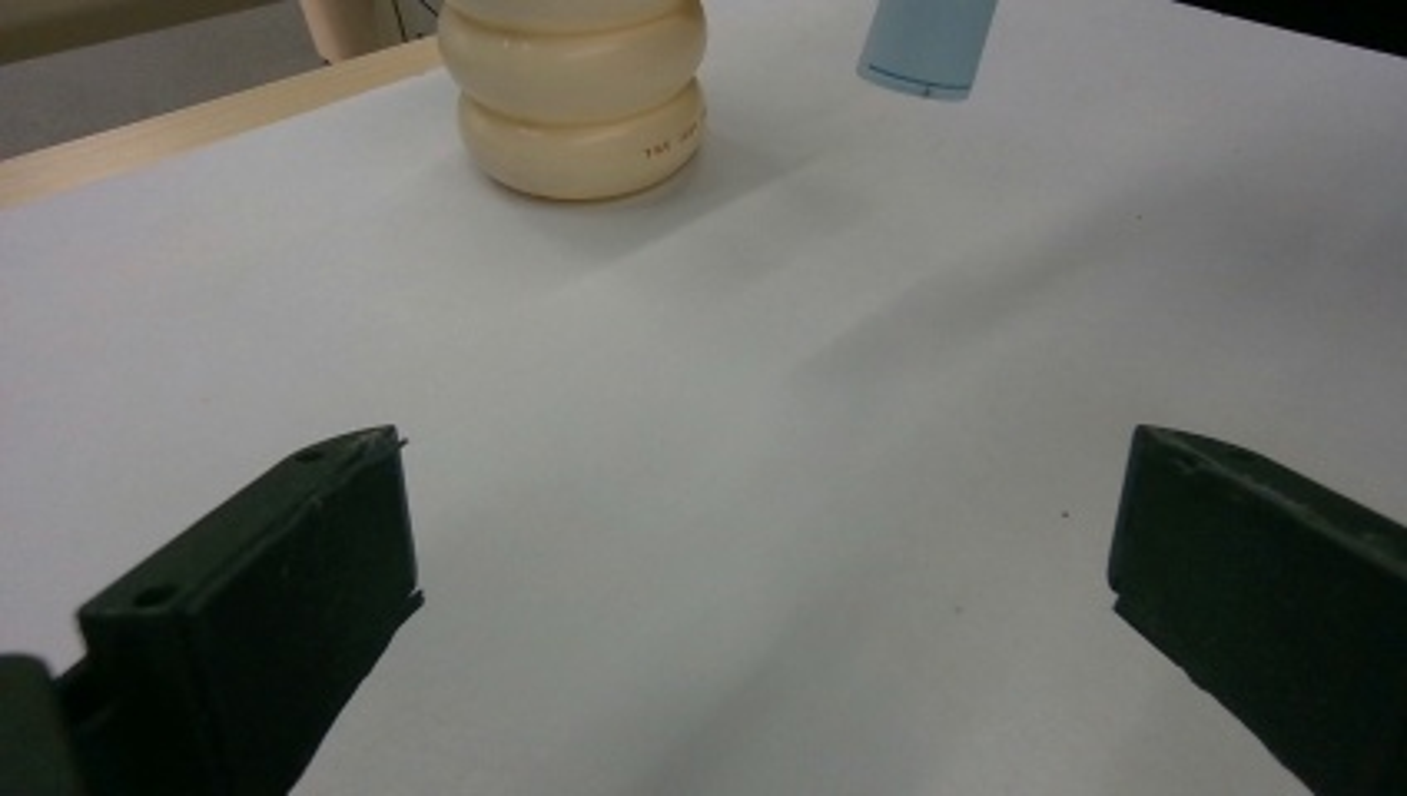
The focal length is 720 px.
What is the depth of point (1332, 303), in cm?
25.5
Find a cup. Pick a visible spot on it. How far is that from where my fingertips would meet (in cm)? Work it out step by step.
Where the fingertips would meet: at (765, 446), depth ≈ 11.4 cm
Cup: at (572, 101), depth ≈ 25.4 cm
Forward = object depth - fingertip depth = 25.4 - 11.4 = 14.0 cm
Right of the fingertips ≈ -5.6 cm
Down from the fingertips ≈ -11.3 cm
Total distance = sqrt(forward^2 + right^2 + down^2) = sqrt(14.0^2 + (-5.6)^2 + (-11.3)^2) = 18.8 cm
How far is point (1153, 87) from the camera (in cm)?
36.8
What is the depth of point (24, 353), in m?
0.234
